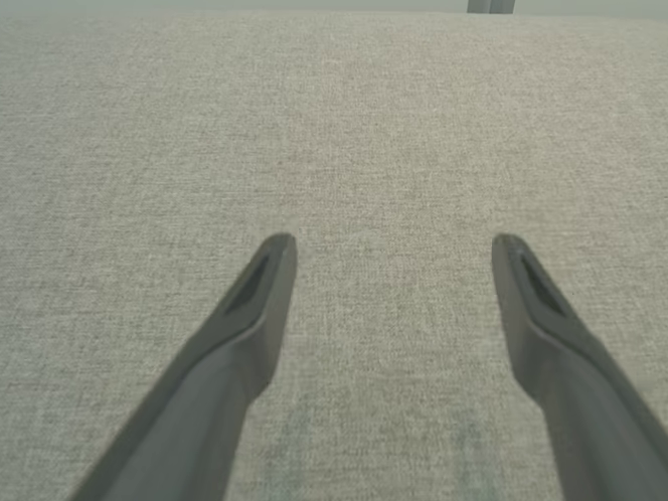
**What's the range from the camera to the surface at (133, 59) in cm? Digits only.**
29.4

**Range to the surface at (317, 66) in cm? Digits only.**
28.1

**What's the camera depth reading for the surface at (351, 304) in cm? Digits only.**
16.8

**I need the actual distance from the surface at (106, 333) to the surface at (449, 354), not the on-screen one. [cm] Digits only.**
11.0

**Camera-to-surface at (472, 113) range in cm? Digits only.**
24.1

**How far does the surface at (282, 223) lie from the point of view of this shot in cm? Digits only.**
19.3

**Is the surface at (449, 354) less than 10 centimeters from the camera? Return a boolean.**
false

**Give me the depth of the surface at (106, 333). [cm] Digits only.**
16.5

